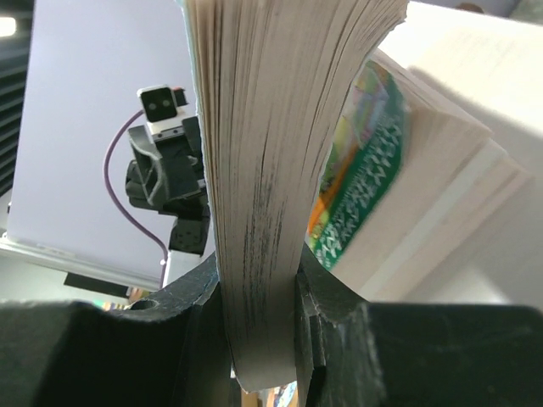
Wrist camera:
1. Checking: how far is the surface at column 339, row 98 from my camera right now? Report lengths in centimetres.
7.5cm
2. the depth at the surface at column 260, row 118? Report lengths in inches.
2.8in
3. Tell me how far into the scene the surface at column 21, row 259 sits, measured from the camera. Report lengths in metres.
0.887m
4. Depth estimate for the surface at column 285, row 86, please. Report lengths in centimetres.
6.9cm
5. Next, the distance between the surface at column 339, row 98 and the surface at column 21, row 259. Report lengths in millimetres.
1090mm
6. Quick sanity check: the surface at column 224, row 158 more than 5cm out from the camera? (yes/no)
Yes
